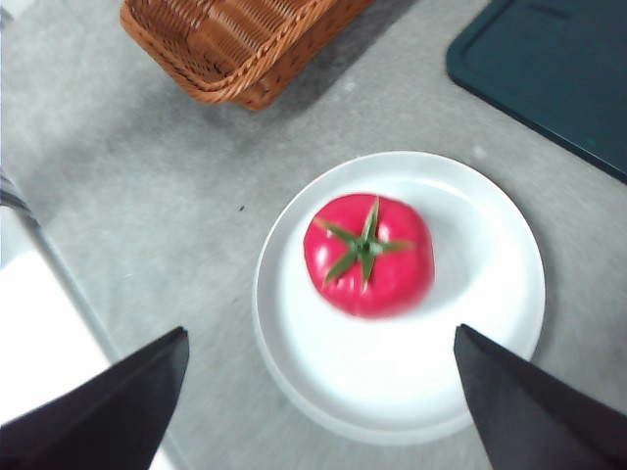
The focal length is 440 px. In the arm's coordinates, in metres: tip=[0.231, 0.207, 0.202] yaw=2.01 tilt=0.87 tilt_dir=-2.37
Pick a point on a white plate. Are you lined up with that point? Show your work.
White plate: pixel (377, 381)
Spot straight below the gripper: (420, 396)
Gap right in the picture ≈ -0.027 m
Gap up in the picture ≈ 0.009 m
Picture right, in the arm's axes = (cos(yaw), sin(yaw)) = (cos(2.01), sin(2.01)) = (-0.425, 0.905)
Picture up, in the arm's axes = (-sin(yaw), cos(yaw)) = (-0.905, -0.425)
Move = gap right × picture right + gap up × picture up = -0.027 × (-0.425, 0.905) + 0.009 × (-0.905, -0.425) = (0.003, -0.028) m
Target = tip + move = (0.231, 0.207) + (0.003, -0.028) = (0.234, 0.179) m
Length of the move = √(0.003² + (-0.028)²) = 0.028 m
Lined up (within 0.02 m)? 0.028 ≥ 0.02, so no
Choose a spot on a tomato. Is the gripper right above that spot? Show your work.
Tomato: pixel (368, 250)
Spot straight below the gripper: (420, 396)
Gap right in the picture ≈ -0.014 m
Gap up in the picture ≈ 0.072 m
Picture right, in the arm's axes = (cos(yaw), sin(yaw)) = (cos(2.01), sin(2.01)) = (-0.425, 0.905)
Picture up, in the arm's axes = (-sin(yaw), cos(yaw)) = (-0.905, -0.425)
Move = gap right × picture right + gap up × picture up = -0.014 × (-0.425, 0.905) + 0.072 × (-0.905, -0.425) = (-0.059, -0.043) m
Target = tip + move = (0.231, 0.207) + (-0.059, -0.043) = (0.172, 0.164) m
Length of the move = √((-0.059)² + (-0.043)²) = 0.073 m
Lined up (within 0.02 m)? 0.073 ≥ 0.02, so no
